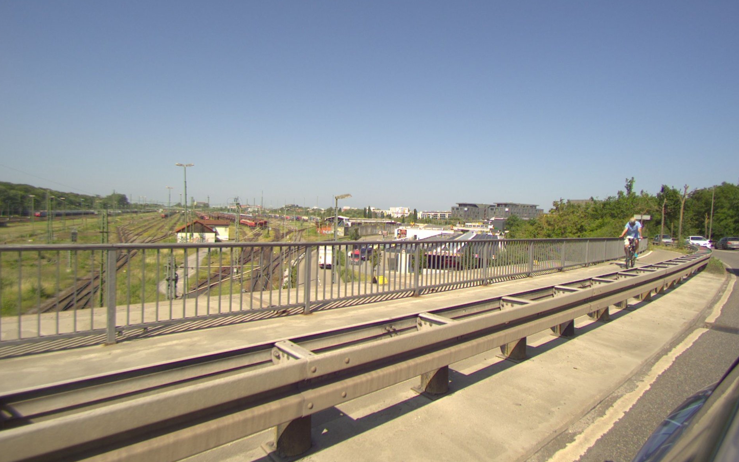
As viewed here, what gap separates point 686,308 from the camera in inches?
281

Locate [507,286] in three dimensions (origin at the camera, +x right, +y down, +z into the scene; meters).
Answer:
(2.97, 1.16, 8.50)

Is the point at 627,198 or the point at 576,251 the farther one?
the point at 627,198

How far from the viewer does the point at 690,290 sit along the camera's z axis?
9227mm

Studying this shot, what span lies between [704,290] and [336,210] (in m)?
13.7

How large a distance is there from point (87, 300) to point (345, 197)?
121ft

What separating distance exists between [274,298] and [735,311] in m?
41.2

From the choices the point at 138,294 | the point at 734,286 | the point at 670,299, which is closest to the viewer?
the point at 670,299

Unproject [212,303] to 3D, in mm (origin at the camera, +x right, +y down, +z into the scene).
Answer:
(-16428, 7282, 40649)

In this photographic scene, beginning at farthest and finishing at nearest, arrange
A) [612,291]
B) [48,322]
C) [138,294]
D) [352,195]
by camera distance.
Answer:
[138,294] > [48,322] > [352,195] > [612,291]

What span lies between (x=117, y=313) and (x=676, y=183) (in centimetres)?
8753

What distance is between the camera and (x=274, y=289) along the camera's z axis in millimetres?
48559

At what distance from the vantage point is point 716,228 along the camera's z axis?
7374 cm

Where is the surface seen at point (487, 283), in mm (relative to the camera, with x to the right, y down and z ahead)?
(2602, 1118, 8687)

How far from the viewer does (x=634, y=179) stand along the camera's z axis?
6212cm

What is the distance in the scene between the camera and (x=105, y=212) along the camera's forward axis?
31592 millimetres

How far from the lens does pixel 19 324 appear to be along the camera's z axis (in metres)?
32.2

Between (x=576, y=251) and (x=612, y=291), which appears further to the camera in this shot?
(x=576, y=251)

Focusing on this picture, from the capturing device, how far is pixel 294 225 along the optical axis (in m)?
76.4

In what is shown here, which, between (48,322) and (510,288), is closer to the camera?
(510,288)

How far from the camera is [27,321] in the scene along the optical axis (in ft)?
107

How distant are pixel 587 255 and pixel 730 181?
8986 cm

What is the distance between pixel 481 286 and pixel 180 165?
23.9 m
